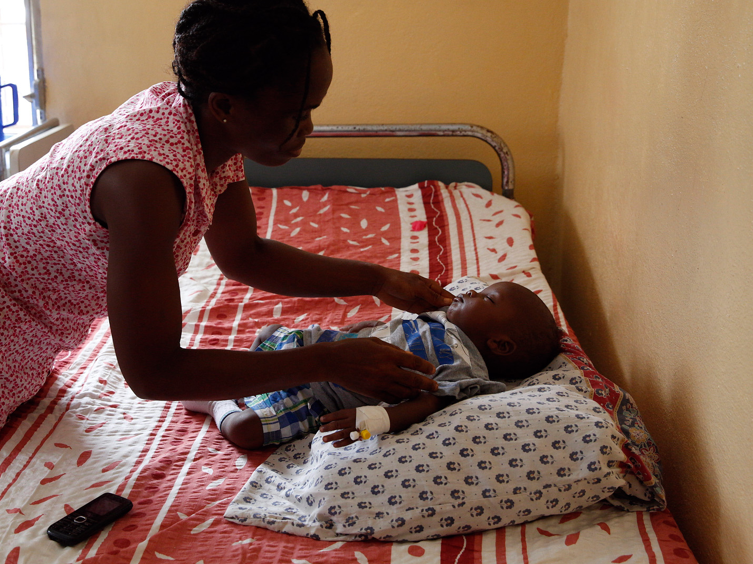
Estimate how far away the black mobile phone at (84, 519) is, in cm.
123.2
